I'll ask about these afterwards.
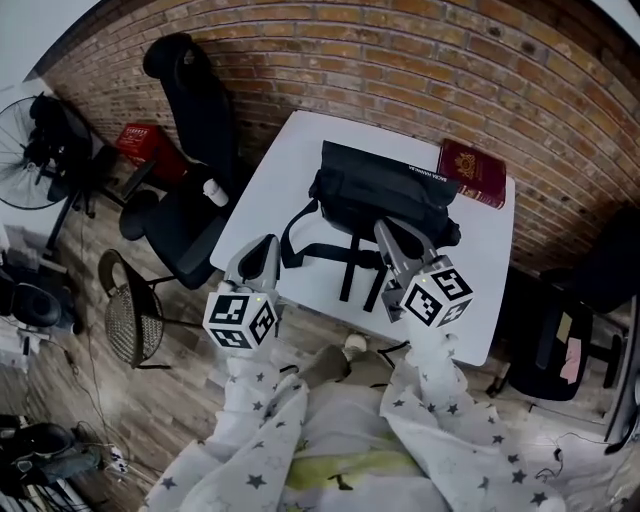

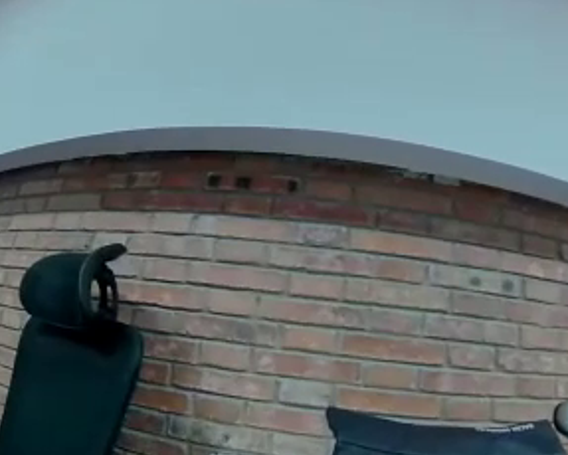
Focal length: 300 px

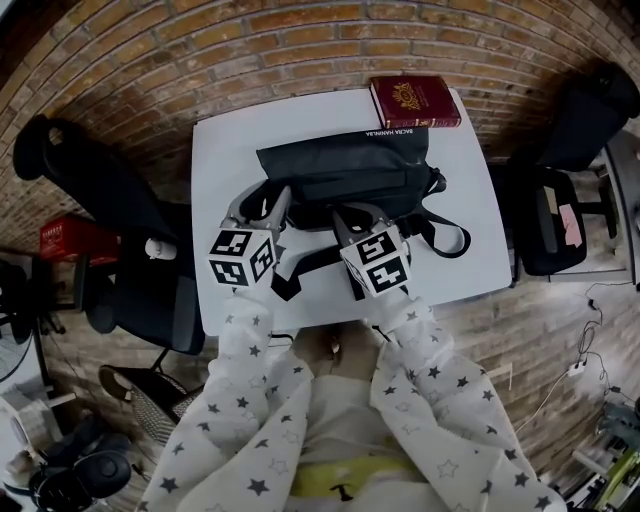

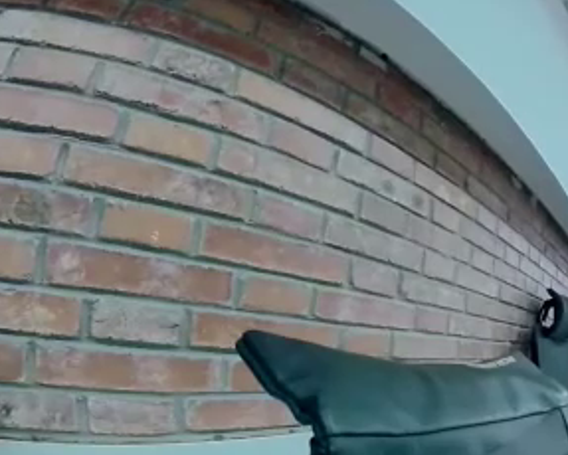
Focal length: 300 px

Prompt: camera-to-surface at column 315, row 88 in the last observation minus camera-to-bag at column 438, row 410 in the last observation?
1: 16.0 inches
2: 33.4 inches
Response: 1

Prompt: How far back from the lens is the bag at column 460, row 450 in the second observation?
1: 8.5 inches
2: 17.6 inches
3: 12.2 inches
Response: 1

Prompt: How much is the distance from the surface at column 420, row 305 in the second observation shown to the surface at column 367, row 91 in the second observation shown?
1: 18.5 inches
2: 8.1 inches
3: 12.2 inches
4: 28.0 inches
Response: 1

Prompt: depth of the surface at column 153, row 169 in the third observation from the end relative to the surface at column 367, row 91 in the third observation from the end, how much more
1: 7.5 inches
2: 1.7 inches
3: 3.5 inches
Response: 1

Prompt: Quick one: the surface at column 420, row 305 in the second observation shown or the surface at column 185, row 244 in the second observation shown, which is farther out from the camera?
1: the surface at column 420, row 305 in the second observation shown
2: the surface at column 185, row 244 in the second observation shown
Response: 2

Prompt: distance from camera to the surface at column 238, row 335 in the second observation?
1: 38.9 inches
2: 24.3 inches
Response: 2

